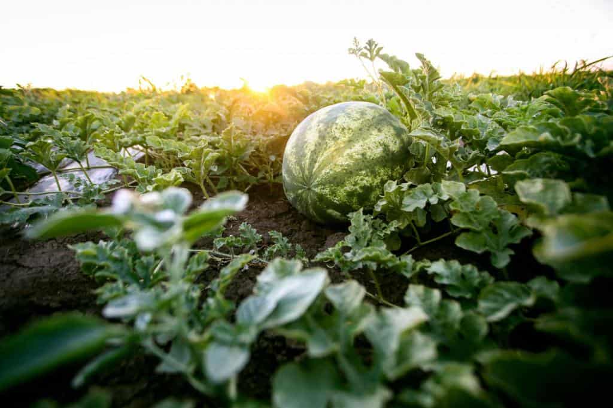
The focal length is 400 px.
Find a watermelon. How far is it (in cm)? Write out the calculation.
Position in the image: (342, 159)
Opposite edges: (290, 201), (397, 119)
Size in the image = √((397 - 290)² + (201 - 119)²) = 135 px
Real size ≈ 23.8 cm
Depth = focal length · real size / size in the image = 400 · 23.8 / 135 = 70.5 cm
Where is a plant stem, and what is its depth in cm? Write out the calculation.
Position in the image: (431, 240)
Opposite edges: (403, 253), (458, 229)
Size in the image = √((458 - 403)² + (253 - 229)²) = 60 px
Real size ≈ 9.2 cm
Depth = focal length · real size / size in the image = 400 · 9.2 / 60 = 61.3 cm
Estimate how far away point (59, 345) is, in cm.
28.6
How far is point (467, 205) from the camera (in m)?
0.492
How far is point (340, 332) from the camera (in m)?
0.350
